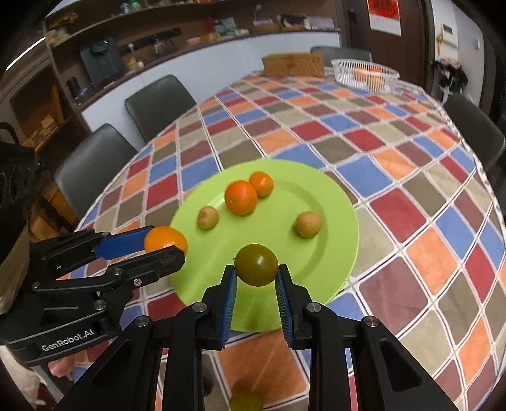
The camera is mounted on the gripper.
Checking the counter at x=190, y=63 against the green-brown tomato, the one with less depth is the green-brown tomato.
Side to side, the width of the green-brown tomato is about 26 millimetres.
